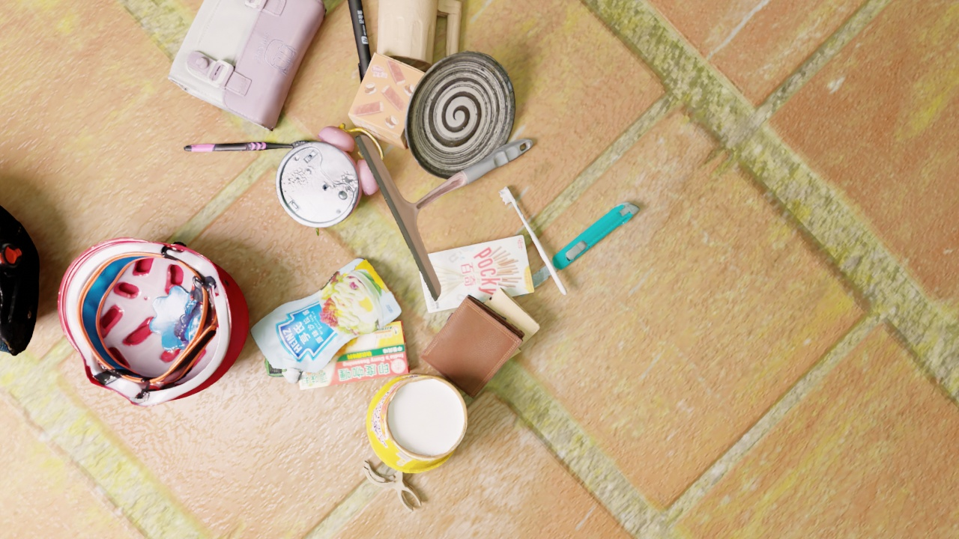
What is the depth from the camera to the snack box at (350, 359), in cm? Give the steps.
Opposite edges: (298, 382), (408, 363)
Real span parallel to the image plane ≈ 15.9 cm
Span in pixels = √((408 − 298)² + (382 − 363)²) = 112 px
Focal length ≈ 690 px
Distance from the camera = focal length × real span ÷ span in pixels = 690 × 15.9 ÷ 112 = 98.0 cm
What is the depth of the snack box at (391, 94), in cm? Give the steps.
Opposite edges: (405, 63), (374, 136)
Real span parallel to the image plane ≈ 11.0 cm
Span in pixels = √((405 − 374)² + (136 − 63)²) = 79 px
Distance from the camera = focal length × real span ÷ span in pixels = 690 × 11.0 ÷ 79 = 96.1 cm
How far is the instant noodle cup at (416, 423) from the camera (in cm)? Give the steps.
Opposite edges: (365, 423), (467, 423)
Real span parallel to the image plane ≈ 13.7 cm
Span in pixels = 467 − 365 = 102 px
Distance from the camera = focal length × real span ÷ span in pixels = 690 × 13.7 ÷ 102 = 92.7 cm
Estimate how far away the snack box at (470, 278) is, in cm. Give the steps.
Opposite edges: (422, 285), (529, 264)
Real span parallel to the image plane ≈ 15.8 cm
Span in pixels = √((529 − 422)² + (285 − 264)²) = 109 px
Distance from the camera = focal length × real span ÷ span in pixels = 690 × 15.8 ÷ 109 = 100.0 cm
